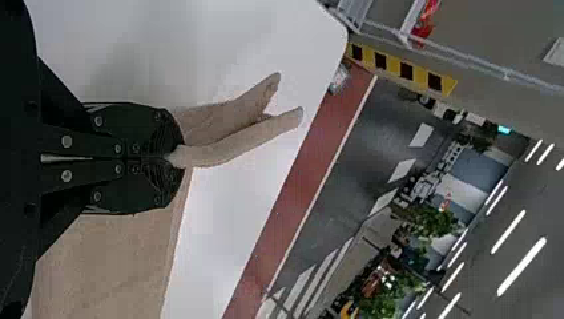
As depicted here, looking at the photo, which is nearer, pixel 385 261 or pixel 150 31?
pixel 150 31

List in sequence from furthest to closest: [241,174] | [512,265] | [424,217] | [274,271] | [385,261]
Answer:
[385,261] → [424,217] → [512,265] → [274,271] → [241,174]

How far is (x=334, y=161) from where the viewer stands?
322.0 cm

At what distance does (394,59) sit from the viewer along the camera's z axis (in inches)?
74.15

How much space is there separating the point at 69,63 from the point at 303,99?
34.3 cm

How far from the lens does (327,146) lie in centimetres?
290.3

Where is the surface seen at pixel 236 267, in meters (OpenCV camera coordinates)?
(-0.101, 0.241, 0.633)

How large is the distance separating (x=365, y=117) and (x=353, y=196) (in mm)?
1717

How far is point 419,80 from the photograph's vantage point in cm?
183.2

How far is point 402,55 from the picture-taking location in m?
1.844

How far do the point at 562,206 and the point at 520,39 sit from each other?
5165 mm

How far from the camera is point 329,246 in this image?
5203 mm

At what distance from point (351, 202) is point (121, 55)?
4883mm

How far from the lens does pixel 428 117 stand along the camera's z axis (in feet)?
20.592

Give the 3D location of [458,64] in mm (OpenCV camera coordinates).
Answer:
(973, -520, 1578)

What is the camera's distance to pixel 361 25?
6.370 feet

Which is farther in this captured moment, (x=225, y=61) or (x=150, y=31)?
(x=225, y=61)

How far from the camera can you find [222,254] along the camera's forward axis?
0.560 m

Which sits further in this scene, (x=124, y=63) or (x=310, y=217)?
(x=310, y=217)

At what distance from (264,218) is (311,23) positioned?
0.387m

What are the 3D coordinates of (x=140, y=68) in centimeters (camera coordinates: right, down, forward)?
(-13.2, -8.4, 26.7)

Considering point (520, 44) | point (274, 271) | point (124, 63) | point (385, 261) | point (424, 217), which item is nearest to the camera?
point (124, 63)

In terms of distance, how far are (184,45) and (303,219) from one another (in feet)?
10.666
